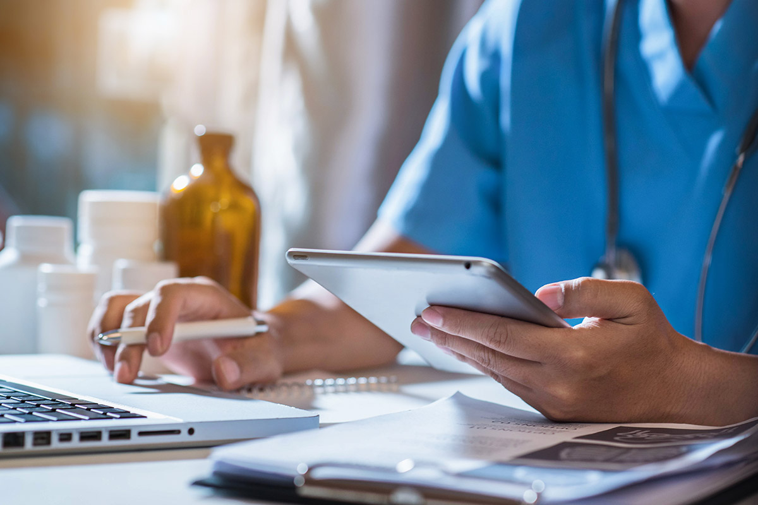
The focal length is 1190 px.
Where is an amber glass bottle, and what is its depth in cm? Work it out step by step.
Location: (213, 222)
Edge pixels: (198, 136), (242, 302)
Apparent span = √((242 − 198)² + (302 − 136)²) = 172 px
Physical span ≈ 15.4 cm
Distance from the camera = focal length × physical span ÷ apparent span = 1190 × 15.4 ÷ 172 = 106.5 cm
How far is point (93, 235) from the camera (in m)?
1.112
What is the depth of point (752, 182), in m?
0.963
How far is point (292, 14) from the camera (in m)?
1.408
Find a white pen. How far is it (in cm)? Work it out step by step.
Location: (188, 331)
Edge pixels: (97, 338), (266, 325)
Apparent span = √((266 − 97)² + (338 − 325)²) = 169 px
Physical span ≈ 12.2 cm
Distance from the camera = focal length × physical span ÷ apparent span = 1190 × 12.2 ÷ 169 = 85.9 cm
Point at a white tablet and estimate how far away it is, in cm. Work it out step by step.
Location: (421, 290)
Edge pixels: (288, 262), (566, 324)
Apparent span = √((566 − 288)² + (324 − 262)²) = 285 px
Physical span ≈ 16.2 cm
Distance from the camera = focal length × physical span ÷ apparent span = 1190 × 16.2 ÷ 285 = 67.6 cm
